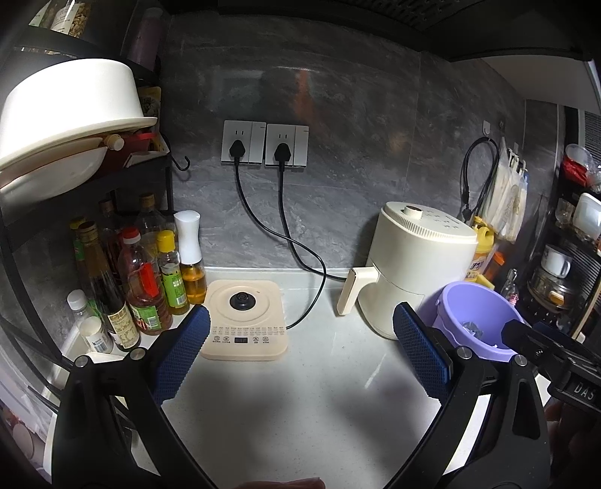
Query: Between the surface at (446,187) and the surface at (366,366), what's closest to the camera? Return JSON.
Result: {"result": "surface at (366,366)"}
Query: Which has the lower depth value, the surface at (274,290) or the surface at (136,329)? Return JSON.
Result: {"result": "surface at (136,329)"}
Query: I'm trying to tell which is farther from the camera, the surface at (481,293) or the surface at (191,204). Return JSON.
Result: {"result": "surface at (191,204)"}
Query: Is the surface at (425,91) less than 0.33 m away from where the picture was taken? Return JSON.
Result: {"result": false}
